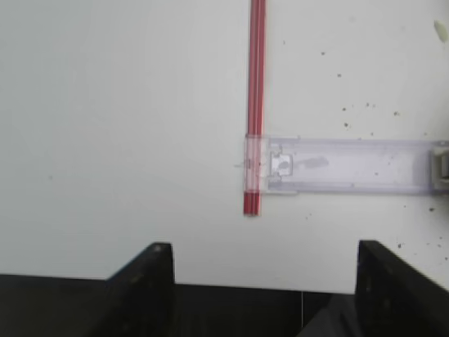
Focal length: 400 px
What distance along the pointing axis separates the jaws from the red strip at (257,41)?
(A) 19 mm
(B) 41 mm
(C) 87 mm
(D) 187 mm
D
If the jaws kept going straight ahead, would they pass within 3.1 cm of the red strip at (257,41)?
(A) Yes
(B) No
B
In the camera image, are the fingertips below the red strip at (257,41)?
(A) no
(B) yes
B
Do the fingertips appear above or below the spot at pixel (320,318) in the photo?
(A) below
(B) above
B
